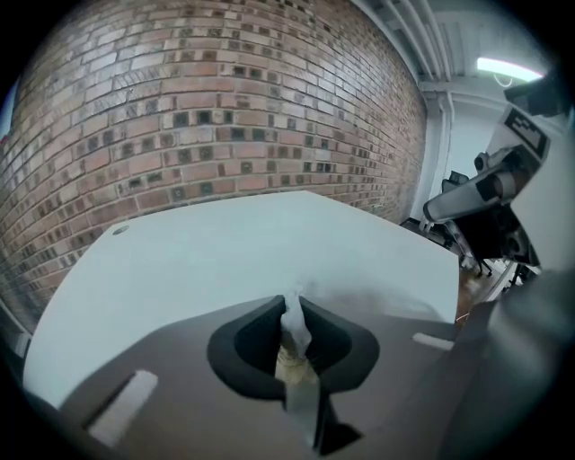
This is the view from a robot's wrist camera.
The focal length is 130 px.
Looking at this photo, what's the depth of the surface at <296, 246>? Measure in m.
Approximately 0.234 meters.
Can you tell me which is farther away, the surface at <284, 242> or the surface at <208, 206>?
The surface at <208, 206>.
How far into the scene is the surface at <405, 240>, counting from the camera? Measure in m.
Approximately 0.256 meters.
